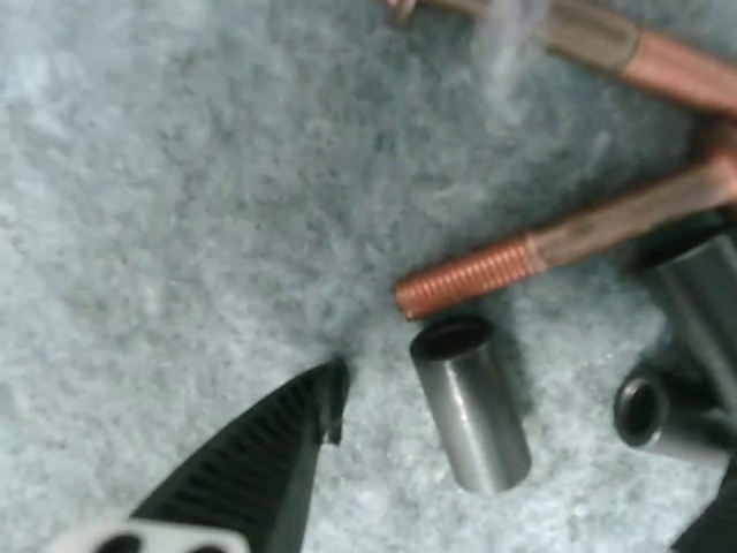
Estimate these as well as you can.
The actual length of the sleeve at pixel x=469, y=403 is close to 4.1 cm.
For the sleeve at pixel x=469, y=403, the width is 1.8 cm.
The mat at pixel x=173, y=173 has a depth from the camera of 10.8 cm.
